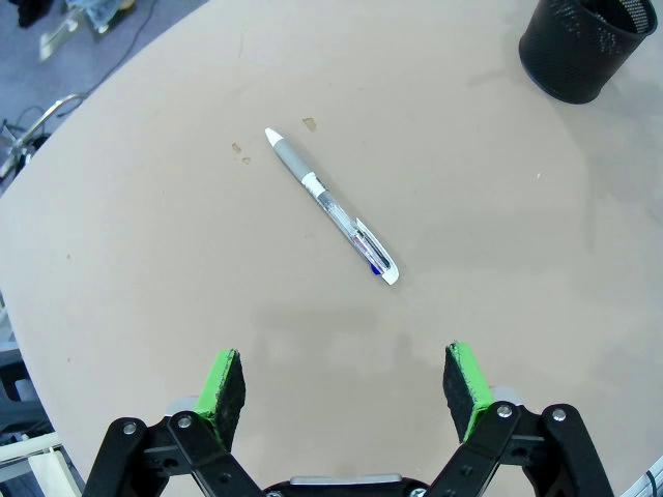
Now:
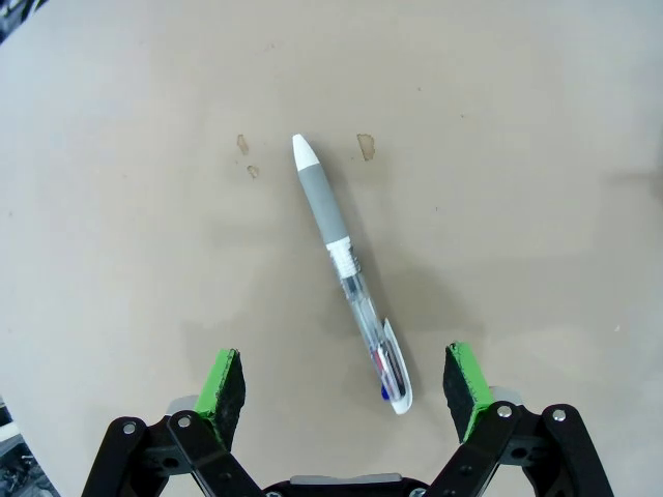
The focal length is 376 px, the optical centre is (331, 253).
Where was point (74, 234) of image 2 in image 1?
[126, 247]
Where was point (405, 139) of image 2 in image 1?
[330, 111]
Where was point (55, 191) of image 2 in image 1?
[107, 223]
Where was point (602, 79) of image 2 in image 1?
[442, 35]
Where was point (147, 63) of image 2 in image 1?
[165, 123]
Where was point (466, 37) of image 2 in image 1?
[349, 48]
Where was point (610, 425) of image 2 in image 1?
[585, 255]
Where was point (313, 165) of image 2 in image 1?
[280, 139]
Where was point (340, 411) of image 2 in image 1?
[349, 304]
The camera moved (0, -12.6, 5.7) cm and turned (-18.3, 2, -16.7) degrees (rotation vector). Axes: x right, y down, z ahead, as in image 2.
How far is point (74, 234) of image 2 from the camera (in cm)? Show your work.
Same point in image 1: (126, 247)
Lens distortion: too large to triangulate
Depth ≈ 18.9 cm
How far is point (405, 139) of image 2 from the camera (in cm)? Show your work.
Same point in image 1: (330, 111)
Lens distortion: too large to triangulate
Depth ≈ 16.0 cm
